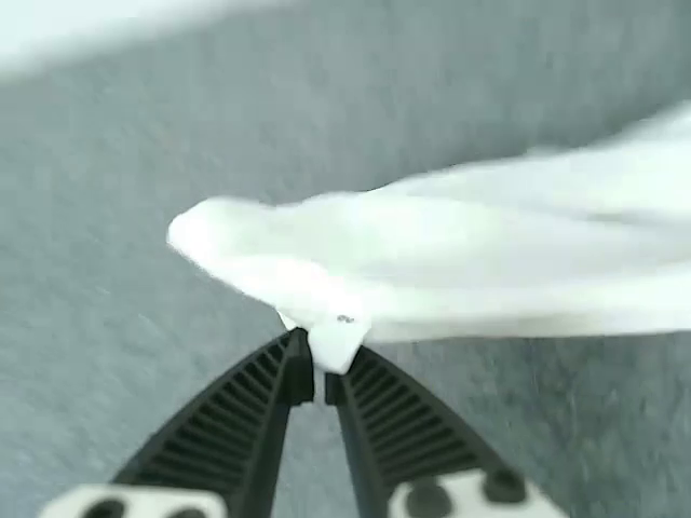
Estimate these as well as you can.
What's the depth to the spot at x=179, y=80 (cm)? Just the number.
39.9
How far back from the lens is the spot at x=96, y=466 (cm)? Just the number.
33.9
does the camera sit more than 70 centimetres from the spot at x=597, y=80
No.
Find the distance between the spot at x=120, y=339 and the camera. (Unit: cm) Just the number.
35.9
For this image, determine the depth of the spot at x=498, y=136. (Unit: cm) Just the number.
34.8
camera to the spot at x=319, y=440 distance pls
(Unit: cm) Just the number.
32.1
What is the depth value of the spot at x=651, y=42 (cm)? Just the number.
34.3
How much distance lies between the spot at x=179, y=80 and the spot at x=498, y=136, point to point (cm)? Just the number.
25.6
